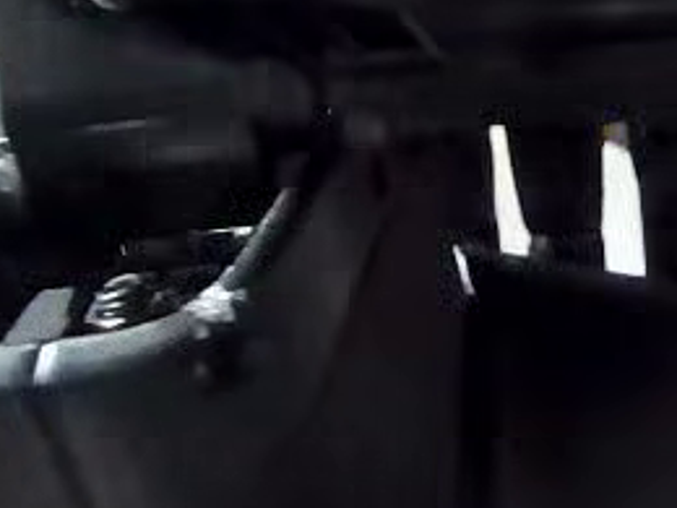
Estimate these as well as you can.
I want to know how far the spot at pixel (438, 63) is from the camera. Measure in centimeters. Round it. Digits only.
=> 6
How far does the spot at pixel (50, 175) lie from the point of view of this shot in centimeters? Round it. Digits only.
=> 7
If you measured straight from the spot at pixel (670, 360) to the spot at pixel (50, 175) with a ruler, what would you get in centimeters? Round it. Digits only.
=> 5
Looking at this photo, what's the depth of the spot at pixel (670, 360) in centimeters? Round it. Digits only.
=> 6
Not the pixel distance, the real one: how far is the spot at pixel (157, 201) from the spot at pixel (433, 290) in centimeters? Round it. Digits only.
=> 2
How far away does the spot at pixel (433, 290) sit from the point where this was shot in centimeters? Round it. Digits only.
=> 7
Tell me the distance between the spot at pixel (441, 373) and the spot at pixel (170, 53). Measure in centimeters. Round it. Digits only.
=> 3
